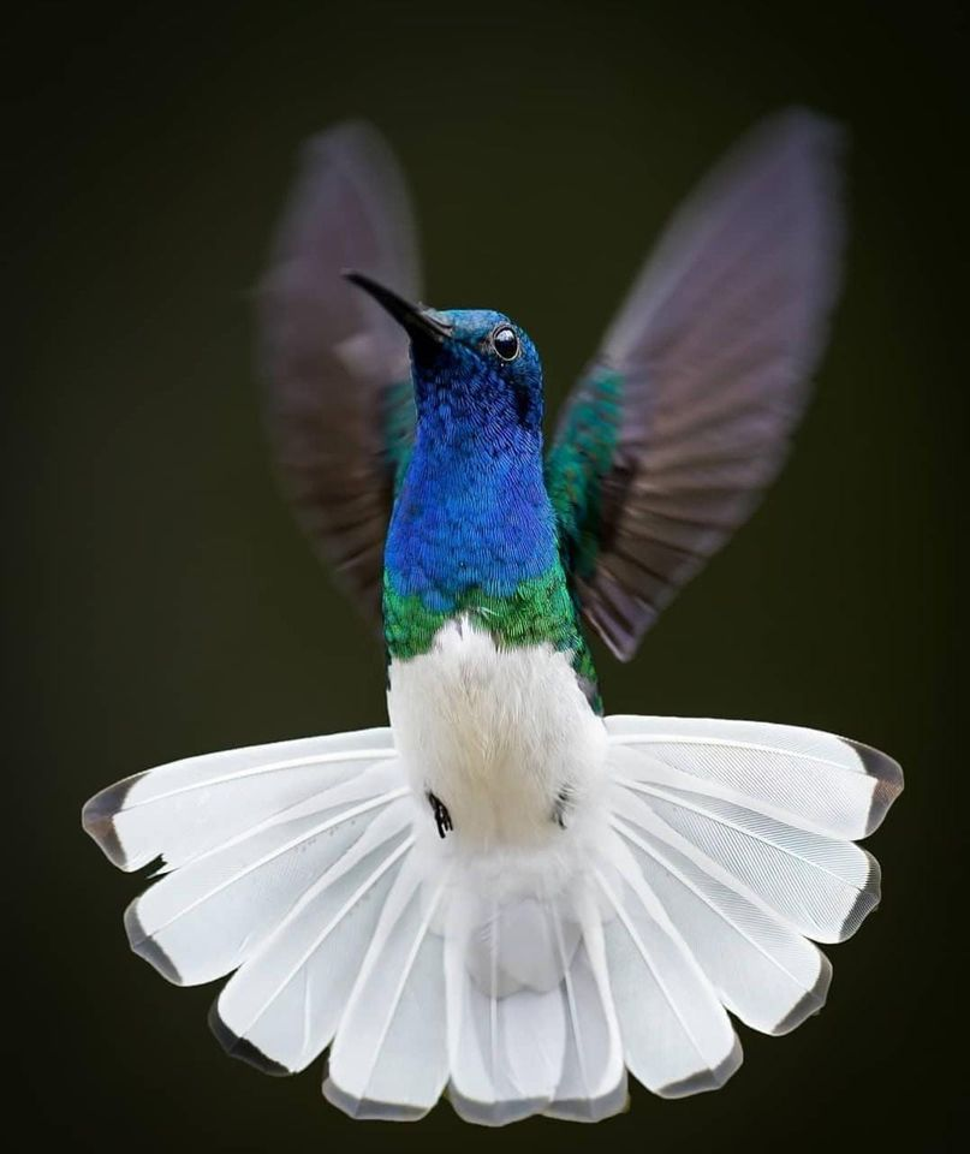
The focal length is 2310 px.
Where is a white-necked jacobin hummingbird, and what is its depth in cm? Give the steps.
Pixel: (503, 738)
Opposite edges: (459, 1113), (762, 125)
Size in pixels = √((762 − 459)² + (1113 − 125)²) = 1033 px
True size ≈ 10.3 cm
Distance from the camera = focal length × true size / size in pixels = 2310 × 10.3 / 1033 = 23.0 cm
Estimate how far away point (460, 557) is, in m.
0.218
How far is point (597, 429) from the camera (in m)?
0.236
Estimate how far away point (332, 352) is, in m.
0.243
